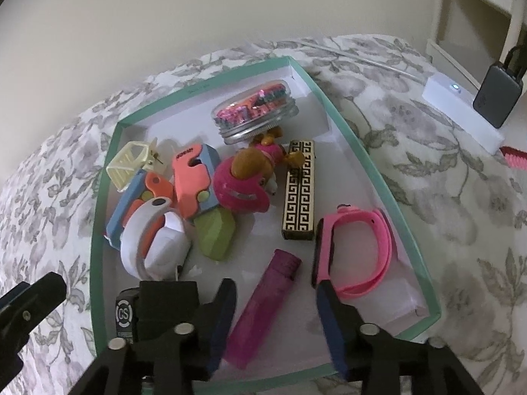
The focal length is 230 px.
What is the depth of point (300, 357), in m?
0.13
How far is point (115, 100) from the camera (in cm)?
32.6
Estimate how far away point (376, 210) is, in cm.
14.9
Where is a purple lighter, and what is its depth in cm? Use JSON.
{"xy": [251, 328], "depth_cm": 13.2}
